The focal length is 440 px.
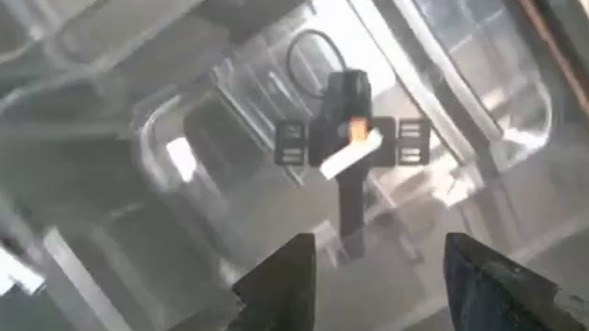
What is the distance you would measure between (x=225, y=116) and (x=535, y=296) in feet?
0.717

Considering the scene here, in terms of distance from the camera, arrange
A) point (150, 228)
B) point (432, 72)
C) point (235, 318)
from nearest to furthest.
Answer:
point (235, 318), point (432, 72), point (150, 228)

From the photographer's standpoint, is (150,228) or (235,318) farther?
(150,228)

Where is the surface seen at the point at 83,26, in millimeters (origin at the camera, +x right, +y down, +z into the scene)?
(-120, -80, 267)

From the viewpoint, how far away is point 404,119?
0.254m

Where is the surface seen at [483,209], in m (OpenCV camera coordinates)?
(0.114, 0.026, 0.256)

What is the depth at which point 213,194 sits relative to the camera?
27.2cm

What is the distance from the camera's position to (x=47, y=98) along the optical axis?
276 mm

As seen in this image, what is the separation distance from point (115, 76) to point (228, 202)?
9.8 cm

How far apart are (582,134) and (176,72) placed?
24.0 cm

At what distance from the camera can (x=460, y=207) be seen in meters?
0.258

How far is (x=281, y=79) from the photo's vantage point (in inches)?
10.19

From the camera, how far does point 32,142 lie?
0.281m

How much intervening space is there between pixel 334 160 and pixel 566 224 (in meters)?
0.146

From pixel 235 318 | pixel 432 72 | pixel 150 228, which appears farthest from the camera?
pixel 150 228

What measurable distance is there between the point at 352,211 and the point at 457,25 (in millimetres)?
123

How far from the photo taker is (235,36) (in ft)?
0.847

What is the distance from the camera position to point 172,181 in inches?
10.79

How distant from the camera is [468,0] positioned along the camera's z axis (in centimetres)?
24.0

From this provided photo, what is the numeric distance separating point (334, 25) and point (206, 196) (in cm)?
12.6

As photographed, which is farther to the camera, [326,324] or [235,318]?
[326,324]

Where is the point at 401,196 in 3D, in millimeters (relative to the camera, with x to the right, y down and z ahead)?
(65, 19, 261)

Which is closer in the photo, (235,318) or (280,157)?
(235,318)
